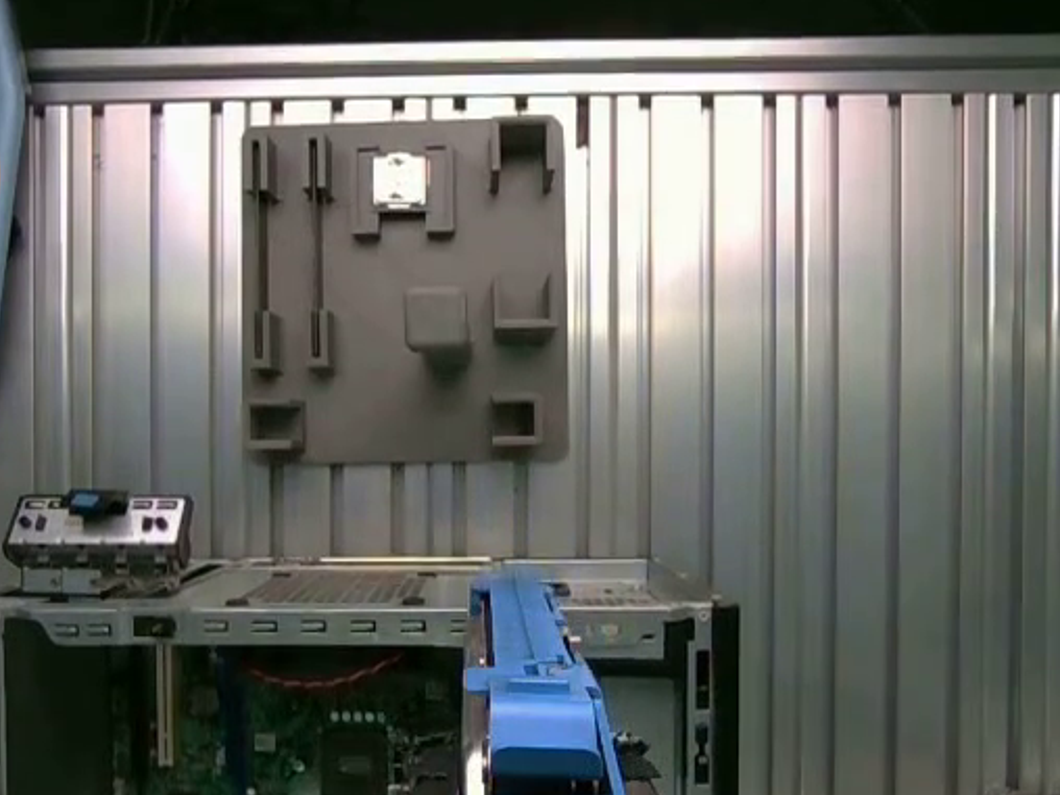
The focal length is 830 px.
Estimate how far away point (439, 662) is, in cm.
51.4
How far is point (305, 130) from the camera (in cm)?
52.2
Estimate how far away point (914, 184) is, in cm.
52.6
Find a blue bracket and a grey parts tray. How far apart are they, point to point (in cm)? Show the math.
Blue bracket: at (558, 791), depth ≈ 13.0 cm
Grey parts tray: at (405, 245), depth ≈ 52.6 cm
Offset across the image ≈ 19.8 cm
Depth offset = 52.6 - 13.0 = 39.6 cm
Distance = √(offset across the image² + depth offset²) = √(19.8² + 39.6²) = 44.3 cm
